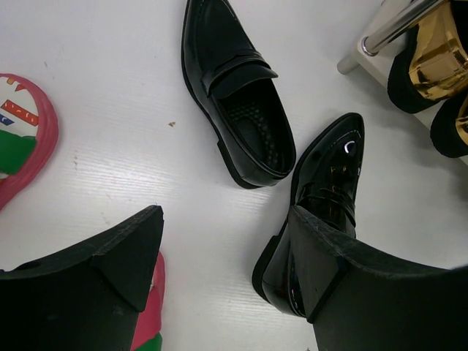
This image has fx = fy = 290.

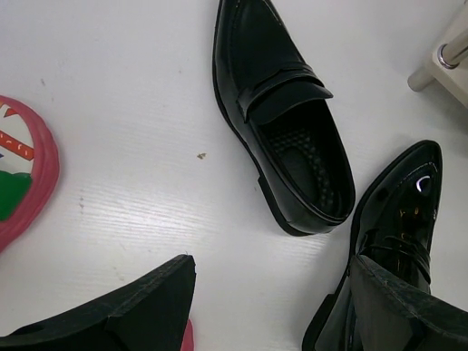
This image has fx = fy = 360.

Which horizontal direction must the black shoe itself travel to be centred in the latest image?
left
